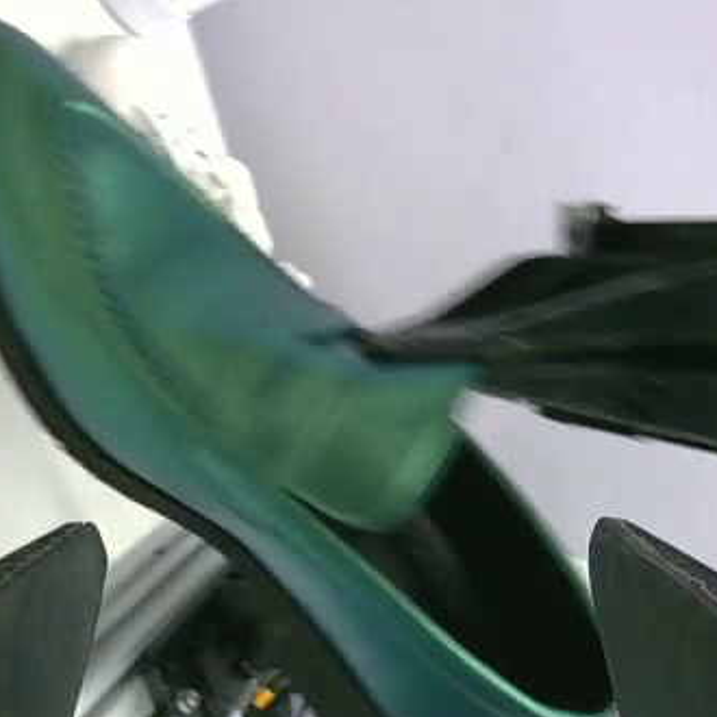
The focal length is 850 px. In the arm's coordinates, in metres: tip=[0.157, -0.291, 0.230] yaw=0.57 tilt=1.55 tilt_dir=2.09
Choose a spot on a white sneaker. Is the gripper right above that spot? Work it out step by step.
White sneaker: at (120, 68)
Going straight down, the gripper lands: left of the image
Offset right in the image ~ 0.066 m
Offset up in the image ~ 0.384 m
Image right, in the arm's axes = (cos(yaw), sin(yaw)) = (cos(0.57), sin(0.57)) = (0.842, 0.540)
Image up, in the arm's axes = (-sin(yaw), cos(yaw)) = (-0.540, 0.842)
Move = offset right * image right + offset up * image up = 0.066 * (0.842, 0.540) + 0.384 * (-0.540, 0.842) = (-0.152, 0.359) m
Goal = tip + move = (0.157, -0.291) + (-0.152, 0.359) = (0.005, 0.068) m
Length of the move = sqrt((-0.152)**2 + 0.359**2) = 0.390 m
Lined up (within 0.02 m)? 0.390 >= 0.02, so no
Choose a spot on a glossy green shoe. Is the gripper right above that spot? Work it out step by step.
Glossy green shoe: at (211, 390)
Going straight down, the gripper lands: left of the image
Offset right in the image ~ 0.033 m
Offset up in the image ~ 0.080 m
Image right, in the arm's axes = (cos(yaw), sin(yaw)) = (cos(0.57), sin(0.57)) = (0.842, 0.540)
Image up, in the arm's axes = (-sin(yaw), cos(yaw)) = (-0.540, 0.842)
Move = offset right * image right + offset up * image up = 0.033 * (0.842, 0.540) + 0.080 * (-0.540, 0.842) = (-0.015, 0.085) m
Goal = tip + move = (0.157, -0.291) + (-0.015, 0.085) = (0.142, -0.206) m
Length of the move = sqrt((-0.015)**2 + 0.085**2) = 0.086 m
Lined up (within 0.02 m)? 0.086 >= 0.02, so no
